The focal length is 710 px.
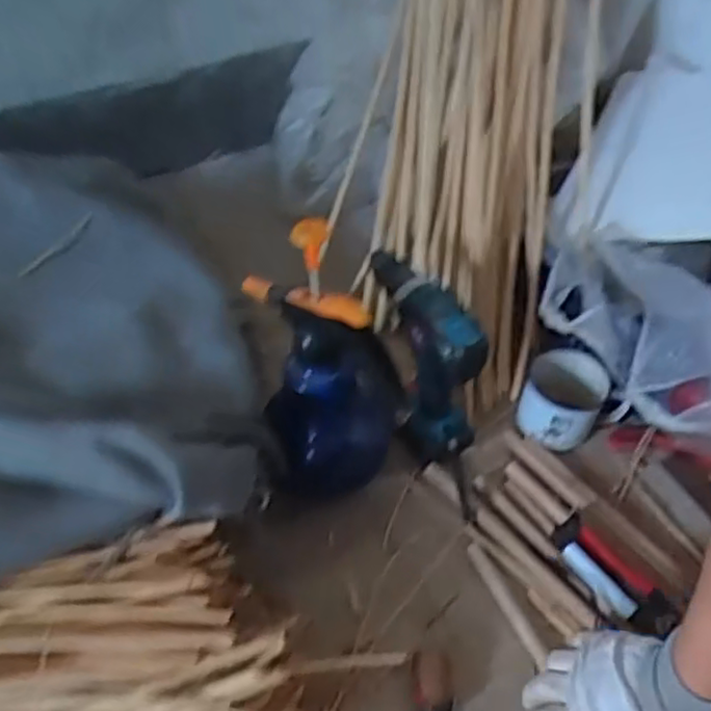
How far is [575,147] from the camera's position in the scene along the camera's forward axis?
93.9 centimetres

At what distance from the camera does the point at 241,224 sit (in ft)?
3.660

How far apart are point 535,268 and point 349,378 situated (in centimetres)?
37.2

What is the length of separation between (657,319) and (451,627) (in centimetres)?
37.2

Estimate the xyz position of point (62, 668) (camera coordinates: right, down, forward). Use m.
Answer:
(-0.234, 0.251, 0.564)

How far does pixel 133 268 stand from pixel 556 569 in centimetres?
59.8

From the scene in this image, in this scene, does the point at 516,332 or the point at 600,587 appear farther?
the point at 516,332

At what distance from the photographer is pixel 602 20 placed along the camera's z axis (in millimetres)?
894

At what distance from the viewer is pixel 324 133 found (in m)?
1.017

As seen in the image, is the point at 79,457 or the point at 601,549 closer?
the point at 79,457

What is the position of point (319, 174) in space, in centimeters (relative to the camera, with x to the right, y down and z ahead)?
(-5.5, -27.9, 108.4)

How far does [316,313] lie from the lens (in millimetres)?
645

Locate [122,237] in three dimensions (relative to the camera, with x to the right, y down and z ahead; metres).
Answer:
(-0.283, -0.143, 0.856)

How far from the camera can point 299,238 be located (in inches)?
23.75

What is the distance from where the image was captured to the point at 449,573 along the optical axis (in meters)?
0.742

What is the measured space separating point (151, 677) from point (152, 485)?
5.93 inches

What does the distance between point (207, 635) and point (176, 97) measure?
782 mm

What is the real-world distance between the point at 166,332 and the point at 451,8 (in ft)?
1.688

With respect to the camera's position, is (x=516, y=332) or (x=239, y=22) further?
(x=239, y=22)

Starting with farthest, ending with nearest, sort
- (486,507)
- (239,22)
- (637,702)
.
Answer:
(239,22)
(486,507)
(637,702)

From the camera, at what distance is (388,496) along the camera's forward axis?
0.809m

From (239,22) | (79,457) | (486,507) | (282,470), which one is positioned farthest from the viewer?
(239,22)

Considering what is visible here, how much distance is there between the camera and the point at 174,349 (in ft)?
2.457
